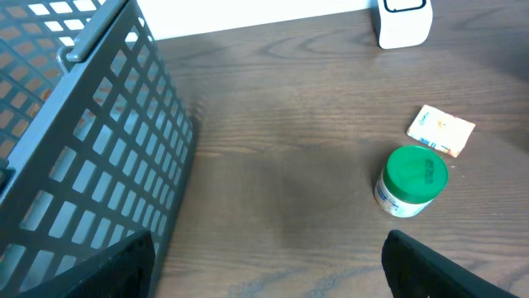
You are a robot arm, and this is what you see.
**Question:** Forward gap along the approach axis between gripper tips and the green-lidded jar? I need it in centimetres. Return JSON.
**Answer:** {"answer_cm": 18.6}

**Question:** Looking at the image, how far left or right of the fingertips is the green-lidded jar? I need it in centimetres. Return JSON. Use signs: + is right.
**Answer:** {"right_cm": 16.5}

